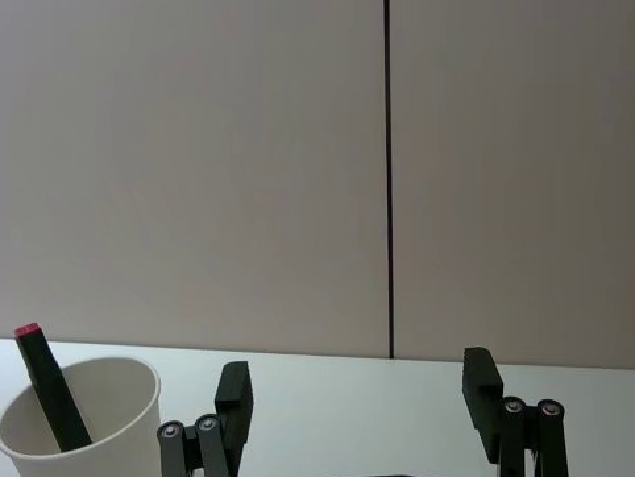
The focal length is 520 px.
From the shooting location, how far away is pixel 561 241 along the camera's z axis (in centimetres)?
41.8

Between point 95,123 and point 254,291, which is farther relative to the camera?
point 254,291

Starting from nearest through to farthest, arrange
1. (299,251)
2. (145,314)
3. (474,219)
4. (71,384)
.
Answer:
(71,384)
(474,219)
(299,251)
(145,314)

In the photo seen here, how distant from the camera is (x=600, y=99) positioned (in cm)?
36.4

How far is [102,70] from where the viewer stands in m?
0.44

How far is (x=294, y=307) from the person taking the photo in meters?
0.50

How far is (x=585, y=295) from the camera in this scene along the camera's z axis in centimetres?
43.5

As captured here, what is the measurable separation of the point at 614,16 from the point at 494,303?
246 mm

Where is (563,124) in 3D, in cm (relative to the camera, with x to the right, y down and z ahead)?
(18.5, -8.6, 37.7)

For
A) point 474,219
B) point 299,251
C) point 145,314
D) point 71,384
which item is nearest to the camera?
point 71,384

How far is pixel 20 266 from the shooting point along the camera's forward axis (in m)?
0.55

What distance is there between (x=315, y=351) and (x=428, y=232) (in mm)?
171

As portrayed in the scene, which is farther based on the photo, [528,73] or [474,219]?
[474,219]

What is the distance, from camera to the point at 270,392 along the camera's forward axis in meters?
0.47

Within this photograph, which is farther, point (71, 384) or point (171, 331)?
point (171, 331)

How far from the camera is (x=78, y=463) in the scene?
280 mm

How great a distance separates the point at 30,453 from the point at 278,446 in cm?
17.7

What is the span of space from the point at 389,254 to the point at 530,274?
122mm

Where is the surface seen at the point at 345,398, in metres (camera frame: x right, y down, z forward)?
(0.025, 0.140, 0.459)

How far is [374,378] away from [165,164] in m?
0.27

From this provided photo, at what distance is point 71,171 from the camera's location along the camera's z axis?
0.48m

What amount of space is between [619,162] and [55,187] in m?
0.49

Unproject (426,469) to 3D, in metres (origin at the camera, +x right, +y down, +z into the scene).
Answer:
(0.082, 0.173, 0.390)
